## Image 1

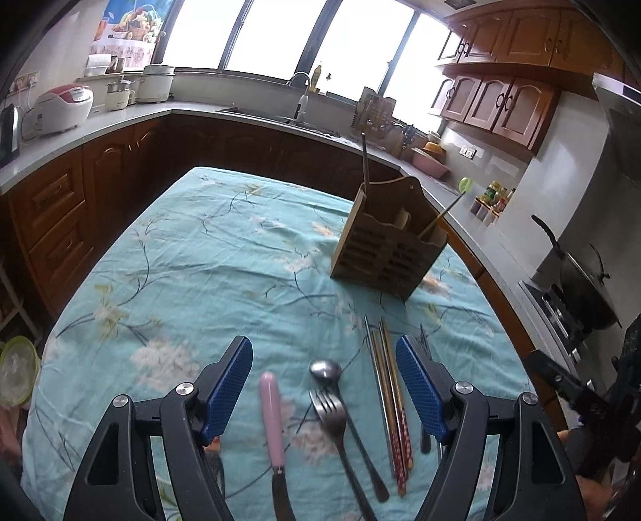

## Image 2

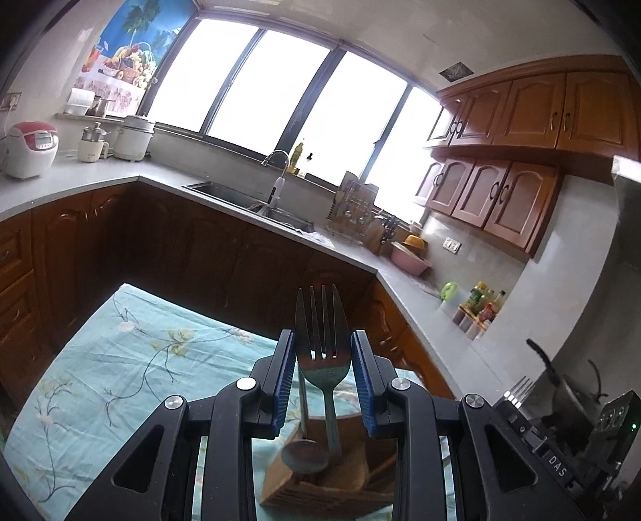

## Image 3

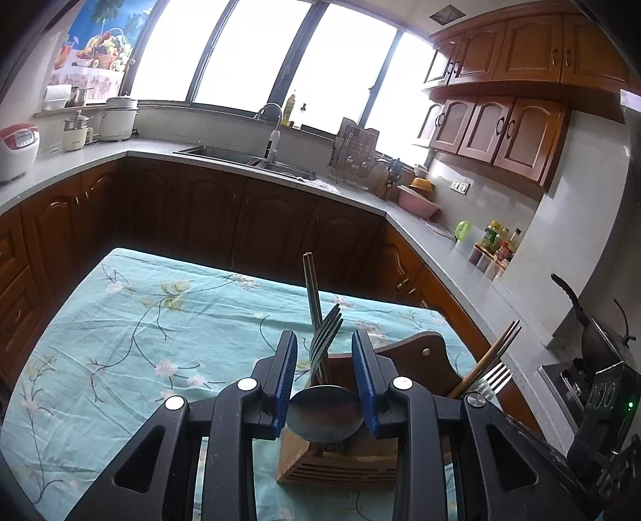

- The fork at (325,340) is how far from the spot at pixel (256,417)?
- Approx. 58 mm.
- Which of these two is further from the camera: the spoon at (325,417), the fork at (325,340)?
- The fork.
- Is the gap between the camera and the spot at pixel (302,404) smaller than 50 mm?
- No.
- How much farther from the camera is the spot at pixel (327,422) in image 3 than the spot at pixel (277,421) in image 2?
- 26 mm.
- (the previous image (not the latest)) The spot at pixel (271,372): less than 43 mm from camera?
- No.
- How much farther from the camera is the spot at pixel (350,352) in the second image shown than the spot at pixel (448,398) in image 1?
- 49 mm.
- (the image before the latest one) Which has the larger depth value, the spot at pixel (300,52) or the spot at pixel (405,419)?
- The spot at pixel (300,52).
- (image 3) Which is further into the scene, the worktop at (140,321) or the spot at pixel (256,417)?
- The worktop at (140,321).
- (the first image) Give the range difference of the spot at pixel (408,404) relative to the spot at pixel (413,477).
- Approx. 67 mm.
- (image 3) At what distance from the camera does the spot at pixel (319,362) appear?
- Approx. 119 mm.
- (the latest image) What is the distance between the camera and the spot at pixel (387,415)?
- Approx. 69 mm.
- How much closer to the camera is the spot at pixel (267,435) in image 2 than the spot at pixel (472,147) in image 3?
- 980 mm.
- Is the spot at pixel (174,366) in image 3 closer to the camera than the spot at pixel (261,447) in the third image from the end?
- No.
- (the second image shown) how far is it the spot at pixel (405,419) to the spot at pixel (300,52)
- Approx. 2009 mm.
